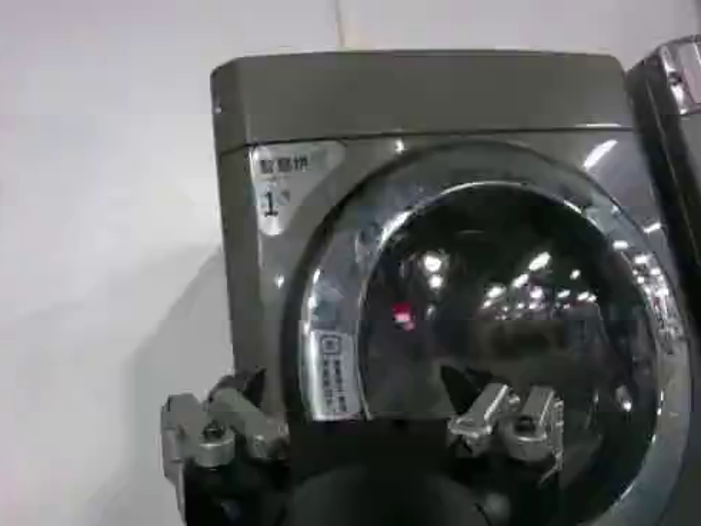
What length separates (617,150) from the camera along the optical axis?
0.764 m

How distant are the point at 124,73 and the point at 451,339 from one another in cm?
138.5

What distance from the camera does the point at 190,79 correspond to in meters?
1.524

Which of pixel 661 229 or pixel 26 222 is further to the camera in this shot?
pixel 26 222

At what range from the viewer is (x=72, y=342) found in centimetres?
124.3

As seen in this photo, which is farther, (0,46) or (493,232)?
(0,46)

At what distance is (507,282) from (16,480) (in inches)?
49.40

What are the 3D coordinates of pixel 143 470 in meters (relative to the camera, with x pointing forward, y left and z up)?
(1.190, 0.536, -0.537)

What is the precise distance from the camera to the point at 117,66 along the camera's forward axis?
1.489m

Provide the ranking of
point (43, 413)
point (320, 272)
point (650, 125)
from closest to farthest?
point (320, 272), point (650, 125), point (43, 413)

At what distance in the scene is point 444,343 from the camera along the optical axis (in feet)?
2.204

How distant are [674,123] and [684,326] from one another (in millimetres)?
339

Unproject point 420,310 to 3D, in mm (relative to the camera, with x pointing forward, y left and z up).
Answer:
(667, -98, -67)

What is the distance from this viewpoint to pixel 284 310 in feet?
1.925

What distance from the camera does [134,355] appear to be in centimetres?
126.3

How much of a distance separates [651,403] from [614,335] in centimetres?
10.1

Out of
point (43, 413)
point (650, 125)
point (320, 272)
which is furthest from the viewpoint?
point (43, 413)

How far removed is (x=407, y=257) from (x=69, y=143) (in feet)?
4.087

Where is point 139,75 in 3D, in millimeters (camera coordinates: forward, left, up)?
(1494, 680, 603)

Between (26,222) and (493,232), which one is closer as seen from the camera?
(493,232)

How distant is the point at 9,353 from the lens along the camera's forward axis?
47.47 inches

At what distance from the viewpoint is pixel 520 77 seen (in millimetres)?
746

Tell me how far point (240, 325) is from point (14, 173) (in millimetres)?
1172
